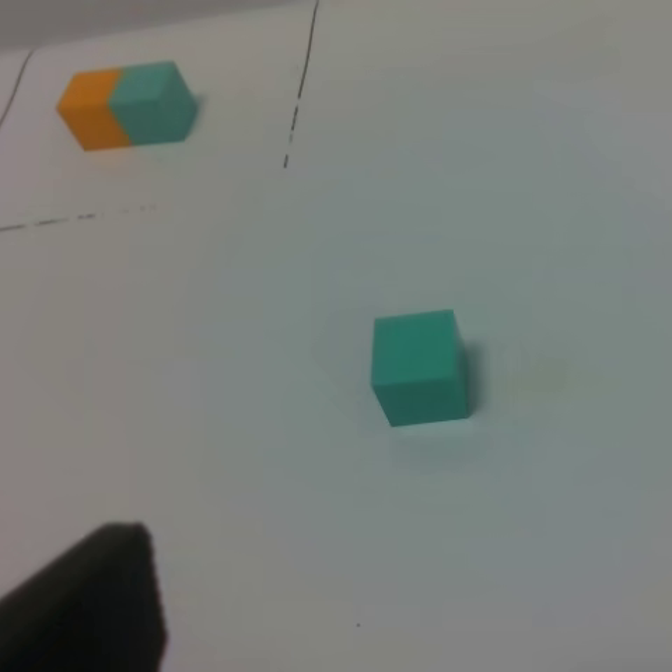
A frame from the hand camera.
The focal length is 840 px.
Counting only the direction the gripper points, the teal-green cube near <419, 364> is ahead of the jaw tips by 27.4 cm.
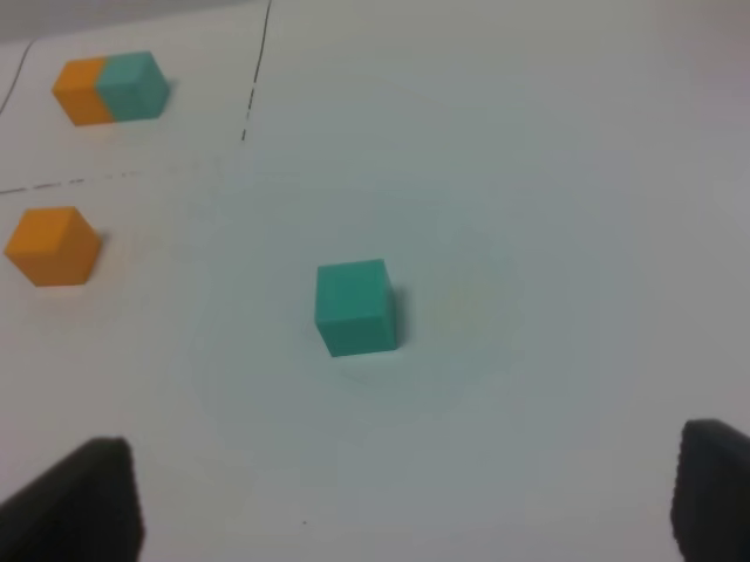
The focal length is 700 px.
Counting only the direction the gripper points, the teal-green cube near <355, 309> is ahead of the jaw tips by 27.1 cm.
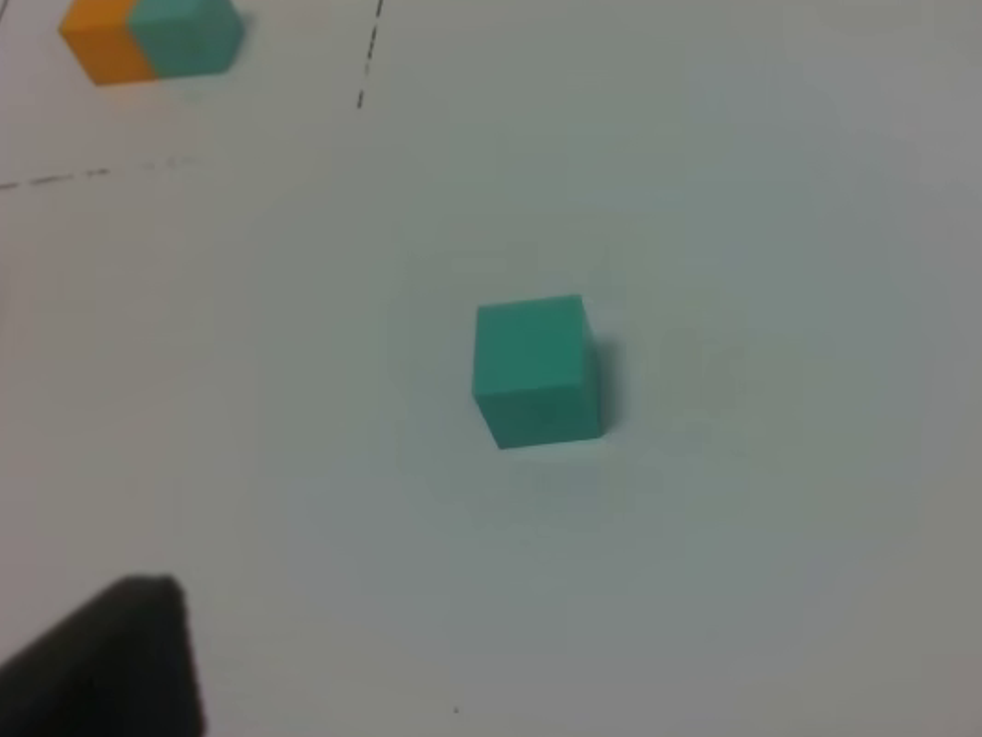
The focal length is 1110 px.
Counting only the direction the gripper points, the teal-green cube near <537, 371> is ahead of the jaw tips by 27.2 cm.
